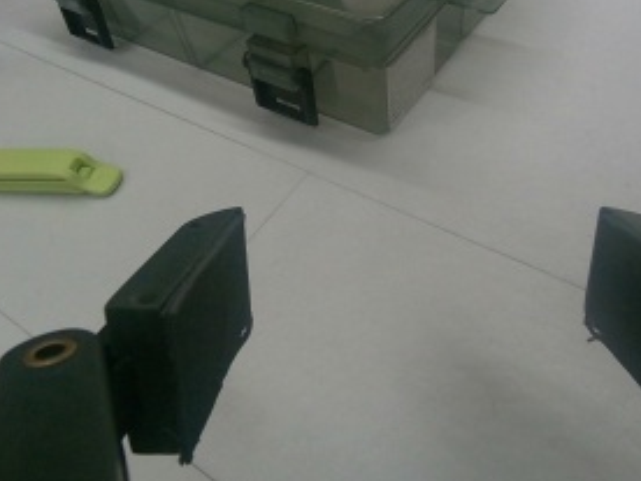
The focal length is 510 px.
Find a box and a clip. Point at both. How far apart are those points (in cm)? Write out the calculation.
Box: pixel (328, 22), depth ≈ 15.4 cm
Clip: pixel (17, 170), depth ≈ 17.7 cm
Offset in the image plane ≈ 12.0 cm
Depth offset = 17.7 - 15.4 = 2.3 cm
Distance = √(offset in the image plane² + depth offset²) = √(12.0² + 2.3²) = 12.2 cm
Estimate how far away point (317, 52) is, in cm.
16.8
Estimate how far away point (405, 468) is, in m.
0.121
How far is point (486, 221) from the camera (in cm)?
16.3
